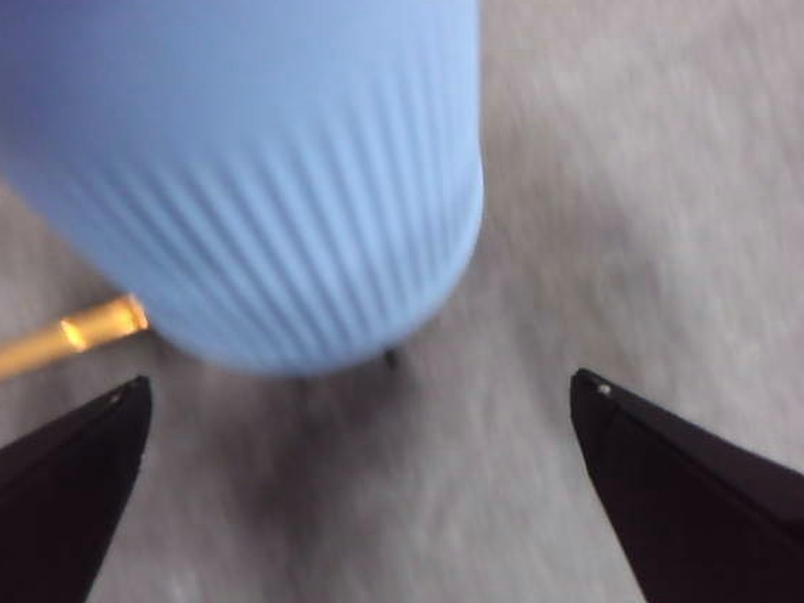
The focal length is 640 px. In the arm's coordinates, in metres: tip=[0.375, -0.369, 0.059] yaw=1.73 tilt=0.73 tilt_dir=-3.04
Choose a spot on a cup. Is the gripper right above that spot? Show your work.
Cup: at (226, 137)
Where the gripper would land: (356, 418)
Error right in the image ≈ -0.018 m
Error up in the image ≈ 0.015 m
Image right, in the arm's axes = (cos(yaw), sin(yaw)) = (cos(1.73), sin(1.73)) = (-0.159, 0.987)
Image up, in the arm's axes = (-sin(yaw), cos(yaw)) = (-0.987, -0.159)
Move = error right × image right + error up × image up = -0.018 × (-0.159, 0.987) + 0.015 × (-0.987, -0.159) = (-0.012, -0.020) m
New position = tip + move = (0.375, -0.369) + (-0.012, -0.020) = (0.363, -0.389) m
Length of the move = √((-0.012)² + (-0.020)²) = 0.023 m
Lined up (within 0.02 m)? 0.023 ≥ 0.02, so no
